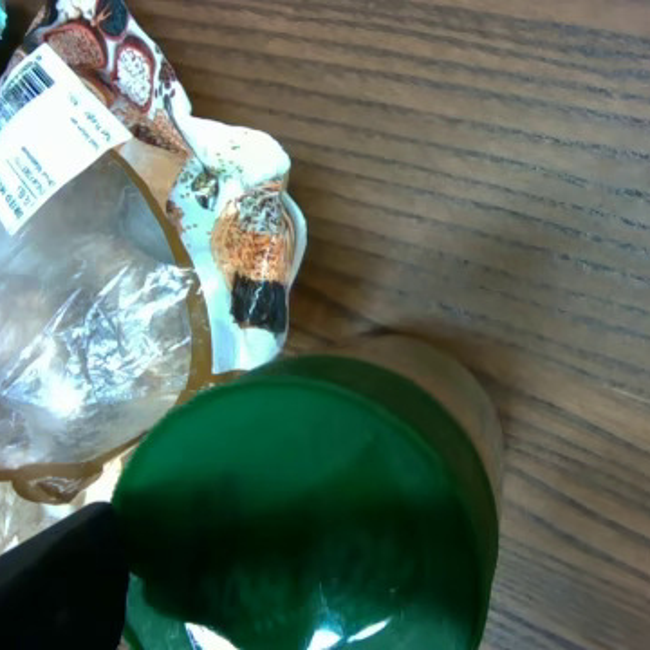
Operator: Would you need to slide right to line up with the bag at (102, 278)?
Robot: No.
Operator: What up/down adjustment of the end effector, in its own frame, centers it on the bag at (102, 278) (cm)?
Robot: Up by 2.0 cm.
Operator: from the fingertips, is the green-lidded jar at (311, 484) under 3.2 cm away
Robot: Yes.
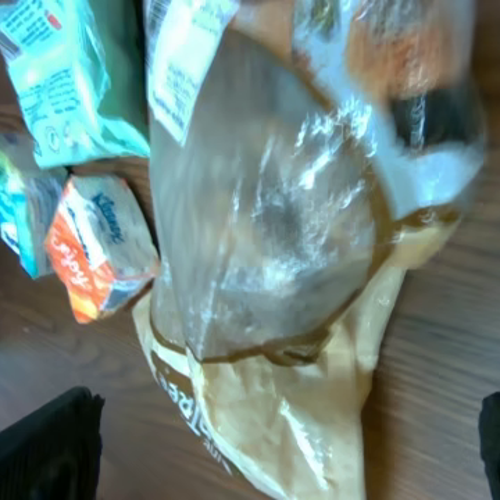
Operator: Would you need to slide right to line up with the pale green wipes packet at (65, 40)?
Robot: No.
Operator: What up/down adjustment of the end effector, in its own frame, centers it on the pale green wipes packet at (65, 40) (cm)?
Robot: Up by 7.2 cm.
